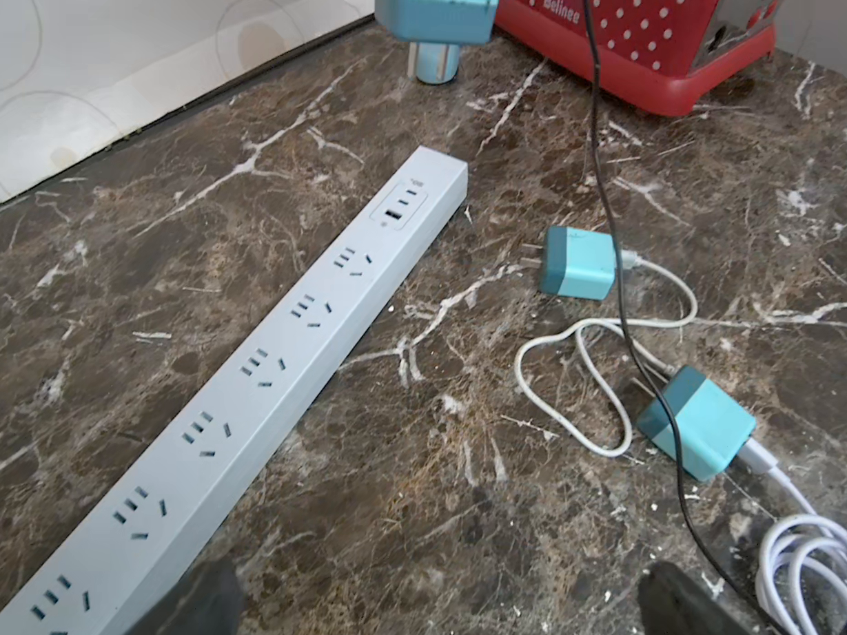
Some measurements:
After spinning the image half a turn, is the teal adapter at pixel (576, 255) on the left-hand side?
yes
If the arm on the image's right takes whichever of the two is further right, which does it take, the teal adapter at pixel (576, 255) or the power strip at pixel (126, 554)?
the teal adapter
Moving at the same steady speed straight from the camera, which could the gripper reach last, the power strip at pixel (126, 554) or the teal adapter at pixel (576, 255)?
the teal adapter
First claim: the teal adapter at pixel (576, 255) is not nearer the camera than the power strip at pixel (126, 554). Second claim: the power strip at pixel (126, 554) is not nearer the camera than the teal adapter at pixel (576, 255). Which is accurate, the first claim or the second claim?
the first claim
